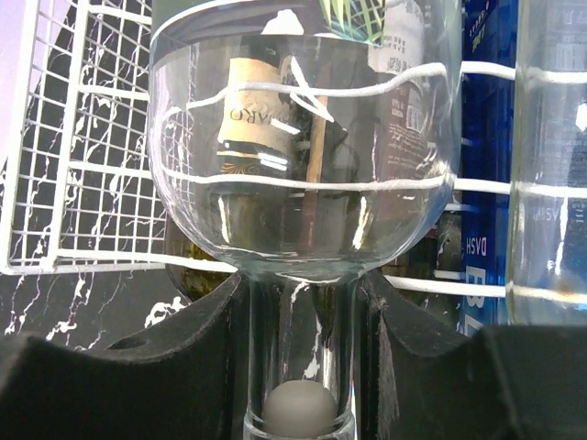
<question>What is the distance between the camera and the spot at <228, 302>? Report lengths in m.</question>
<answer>About 0.102 m.</answer>
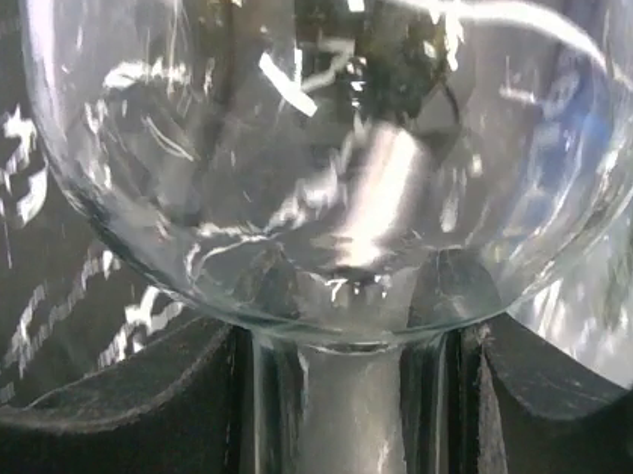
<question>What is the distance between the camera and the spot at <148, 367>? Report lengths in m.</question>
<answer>About 0.091 m.</answer>
